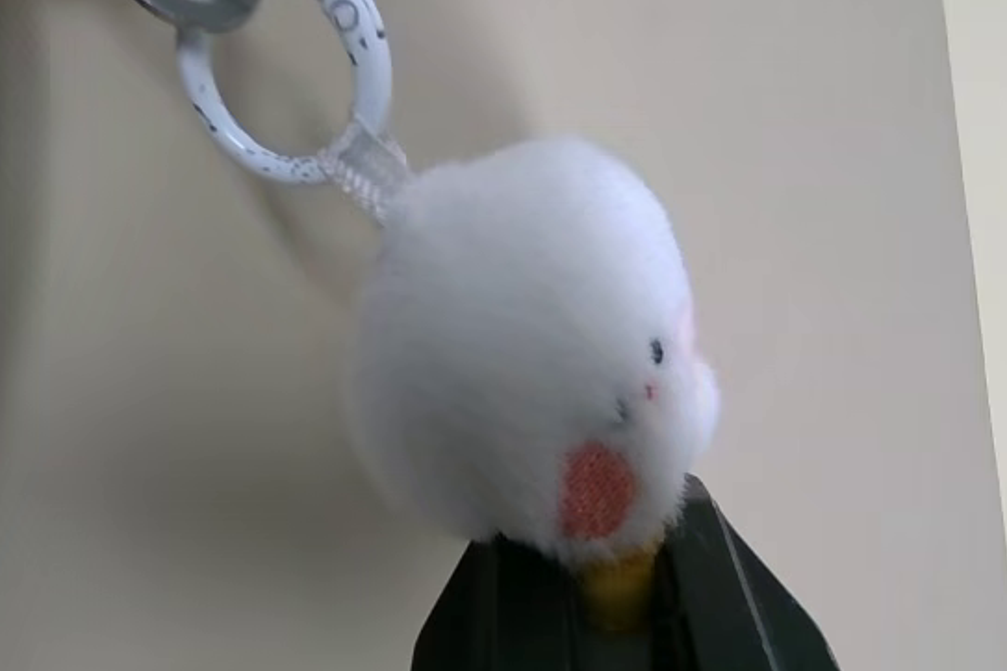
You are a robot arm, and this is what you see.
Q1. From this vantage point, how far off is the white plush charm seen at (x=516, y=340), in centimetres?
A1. 6.5 cm

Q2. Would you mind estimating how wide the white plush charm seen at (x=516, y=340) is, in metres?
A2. 0.036 m

